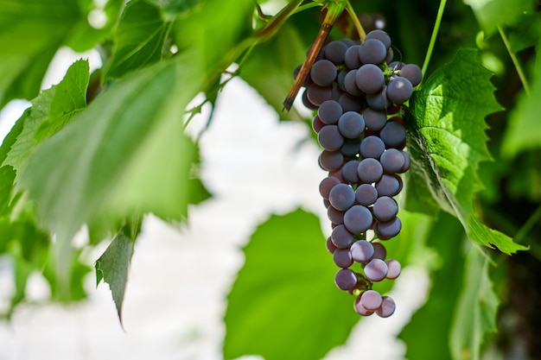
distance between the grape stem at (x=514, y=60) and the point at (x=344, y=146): 0.152 m
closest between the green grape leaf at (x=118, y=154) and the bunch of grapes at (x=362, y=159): The green grape leaf
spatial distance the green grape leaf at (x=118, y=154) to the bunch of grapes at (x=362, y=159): 0.164 m
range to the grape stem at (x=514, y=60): 0.594 m
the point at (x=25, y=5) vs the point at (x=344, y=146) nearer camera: The point at (x=344, y=146)
